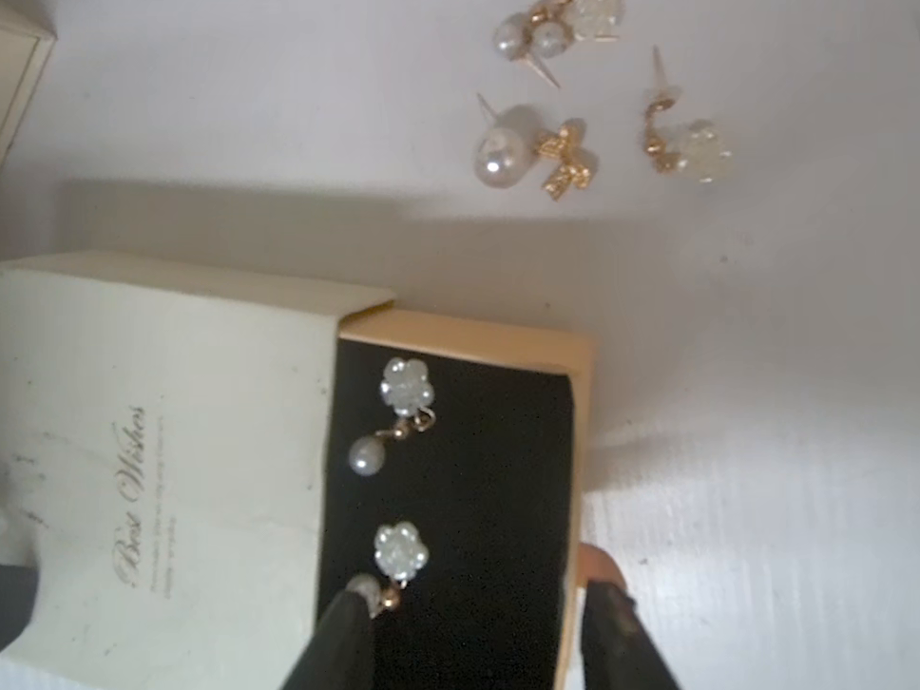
Give the straight-line distance between the jewelry box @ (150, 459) and the tool tip.
1: 8.5 centimeters
2: 13.4 centimeters
Answer: 1: 8.5 centimeters
